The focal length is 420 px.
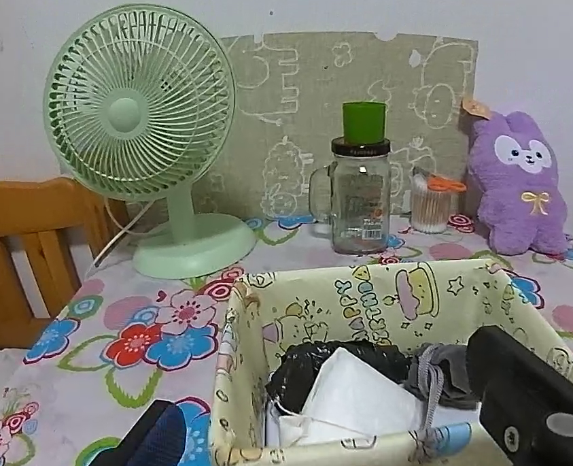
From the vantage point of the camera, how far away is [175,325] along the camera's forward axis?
41.4cm

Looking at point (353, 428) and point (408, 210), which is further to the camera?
point (408, 210)

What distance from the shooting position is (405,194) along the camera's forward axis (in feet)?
2.08

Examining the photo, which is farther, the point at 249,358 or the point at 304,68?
the point at 304,68

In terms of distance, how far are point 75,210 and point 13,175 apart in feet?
0.57

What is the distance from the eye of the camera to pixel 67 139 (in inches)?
15.95

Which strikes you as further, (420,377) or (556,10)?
(556,10)

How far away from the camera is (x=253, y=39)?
0.56 meters

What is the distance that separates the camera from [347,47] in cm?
55.8

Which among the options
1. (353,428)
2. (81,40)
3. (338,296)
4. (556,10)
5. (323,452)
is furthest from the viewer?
(556,10)

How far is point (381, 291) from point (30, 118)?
662mm

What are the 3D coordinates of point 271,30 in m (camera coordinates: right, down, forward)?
(-0.031, -0.293, 0.556)

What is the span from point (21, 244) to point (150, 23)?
1.808 ft

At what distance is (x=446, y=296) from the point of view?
11.47 inches

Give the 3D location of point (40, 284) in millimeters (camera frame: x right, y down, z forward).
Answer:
(-486, 81, 714)

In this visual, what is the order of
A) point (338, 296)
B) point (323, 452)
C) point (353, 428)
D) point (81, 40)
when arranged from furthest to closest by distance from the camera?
point (81, 40)
point (338, 296)
point (353, 428)
point (323, 452)

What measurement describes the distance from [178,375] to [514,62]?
615 mm

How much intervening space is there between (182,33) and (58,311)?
2.000 feet

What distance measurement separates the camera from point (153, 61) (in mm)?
371

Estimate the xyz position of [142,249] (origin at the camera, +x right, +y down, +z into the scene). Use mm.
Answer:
(-198, 18, 551)

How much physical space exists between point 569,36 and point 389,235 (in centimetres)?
44.7

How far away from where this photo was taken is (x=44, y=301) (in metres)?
0.73

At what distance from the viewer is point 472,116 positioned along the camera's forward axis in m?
0.56
